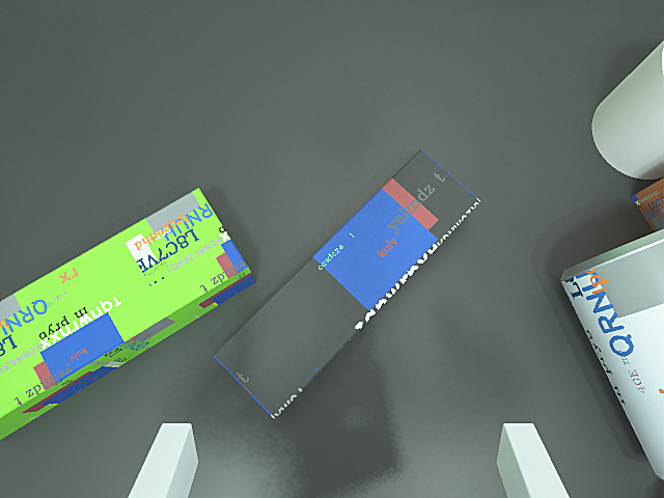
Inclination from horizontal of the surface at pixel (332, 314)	0°
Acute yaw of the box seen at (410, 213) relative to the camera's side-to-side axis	46°
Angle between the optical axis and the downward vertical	14°
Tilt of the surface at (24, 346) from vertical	90°
